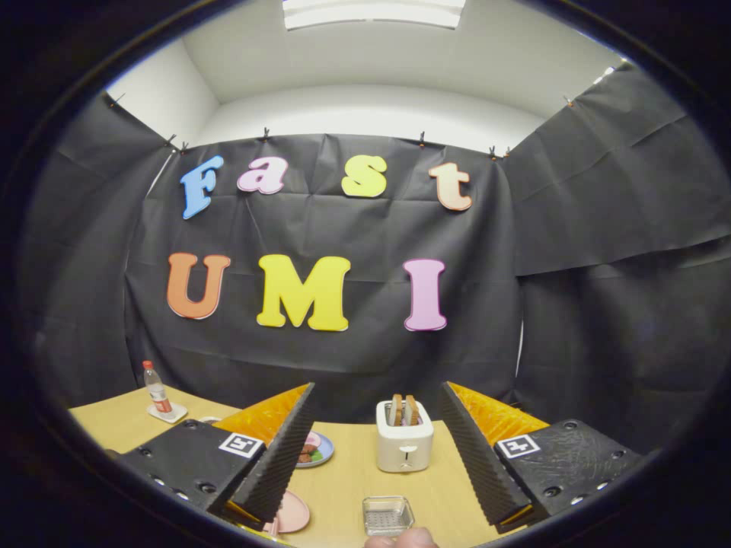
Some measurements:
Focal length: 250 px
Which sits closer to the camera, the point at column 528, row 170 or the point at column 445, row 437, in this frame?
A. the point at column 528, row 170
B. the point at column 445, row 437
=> B. the point at column 445, row 437
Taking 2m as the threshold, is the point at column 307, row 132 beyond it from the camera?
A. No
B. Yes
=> A. No
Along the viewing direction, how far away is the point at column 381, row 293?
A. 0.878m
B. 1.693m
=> A. 0.878m
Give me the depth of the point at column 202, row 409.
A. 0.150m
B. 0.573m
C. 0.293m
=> B. 0.573m
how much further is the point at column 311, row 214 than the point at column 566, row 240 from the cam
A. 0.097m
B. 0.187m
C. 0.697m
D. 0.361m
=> D. 0.361m
